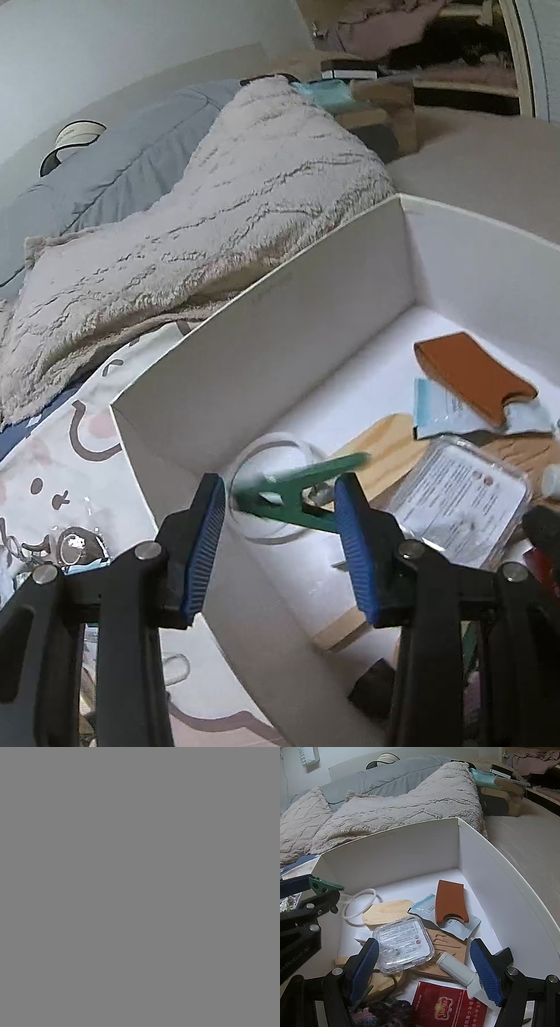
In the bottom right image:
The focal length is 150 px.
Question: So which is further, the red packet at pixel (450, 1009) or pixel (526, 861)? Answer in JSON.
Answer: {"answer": "pixel (526, 861)"}

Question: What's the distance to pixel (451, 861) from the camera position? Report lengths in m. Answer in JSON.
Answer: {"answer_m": 0.309}

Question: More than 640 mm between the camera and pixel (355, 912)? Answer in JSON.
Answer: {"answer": false}

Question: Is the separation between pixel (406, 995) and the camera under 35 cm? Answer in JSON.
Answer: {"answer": true}

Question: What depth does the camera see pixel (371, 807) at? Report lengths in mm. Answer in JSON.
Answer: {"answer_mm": 512}

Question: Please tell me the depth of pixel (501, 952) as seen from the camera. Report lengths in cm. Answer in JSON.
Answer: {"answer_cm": 15.9}

